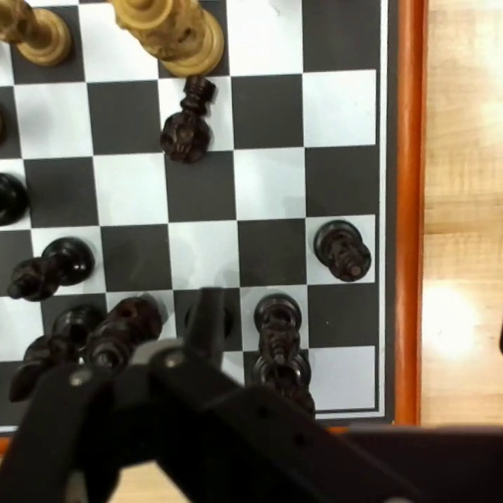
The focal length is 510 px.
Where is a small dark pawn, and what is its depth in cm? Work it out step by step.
Location: (187, 131)
Endpoints: (177, 161), (206, 78)
Size in pixels = √((206 - 177)² + (161 - 78)²) = 88 px
Real size ≈ 4.6 cm
Distance from the camera = focal length · real size / size in pixels = 510 · 4.6 / 88 = 26.7 cm
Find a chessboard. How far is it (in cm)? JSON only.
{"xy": [187, 228], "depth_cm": 29.5}
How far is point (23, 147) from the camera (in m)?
0.286
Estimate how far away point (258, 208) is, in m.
0.292
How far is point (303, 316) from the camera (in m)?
0.303
